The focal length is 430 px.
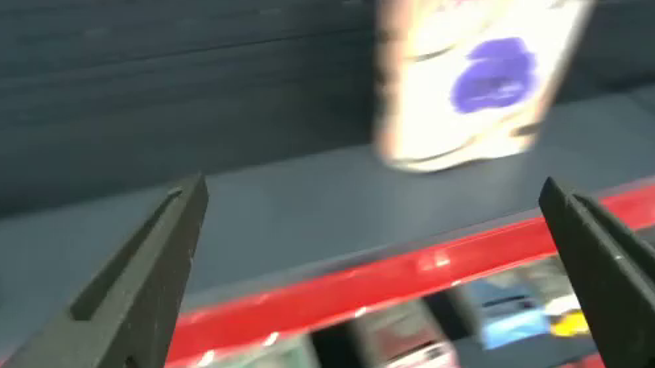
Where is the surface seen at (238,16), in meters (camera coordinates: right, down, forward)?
(-0.101, -0.193, 0.514)

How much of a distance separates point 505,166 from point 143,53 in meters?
0.413

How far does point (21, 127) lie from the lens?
0.502 meters

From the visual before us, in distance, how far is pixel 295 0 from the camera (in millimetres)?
521

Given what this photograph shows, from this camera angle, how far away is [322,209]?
1.240 feet

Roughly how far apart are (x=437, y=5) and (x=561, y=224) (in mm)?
252

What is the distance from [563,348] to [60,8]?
842 millimetres

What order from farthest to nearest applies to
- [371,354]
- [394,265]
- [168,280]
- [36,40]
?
[371,354] > [36,40] > [394,265] > [168,280]

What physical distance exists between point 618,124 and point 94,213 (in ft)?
1.748

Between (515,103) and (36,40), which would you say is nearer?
(515,103)

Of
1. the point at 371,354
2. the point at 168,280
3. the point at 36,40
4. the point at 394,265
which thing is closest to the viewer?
the point at 168,280

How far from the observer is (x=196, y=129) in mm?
491

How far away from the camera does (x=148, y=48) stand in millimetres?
509

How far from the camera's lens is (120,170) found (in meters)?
0.441

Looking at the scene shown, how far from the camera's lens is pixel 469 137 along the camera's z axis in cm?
39.0

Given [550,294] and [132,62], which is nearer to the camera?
[132,62]

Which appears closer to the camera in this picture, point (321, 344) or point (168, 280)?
point (168, 280)

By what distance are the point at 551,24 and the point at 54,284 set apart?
43.0 cm

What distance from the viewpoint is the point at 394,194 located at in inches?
15.14

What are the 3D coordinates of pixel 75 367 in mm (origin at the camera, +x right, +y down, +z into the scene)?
(-40, 30, 70)

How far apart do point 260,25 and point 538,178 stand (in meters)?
0.353

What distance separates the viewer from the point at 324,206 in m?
0.381

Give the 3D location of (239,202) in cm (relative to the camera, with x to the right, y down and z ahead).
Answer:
(-7.8, 1.7, 39.6)
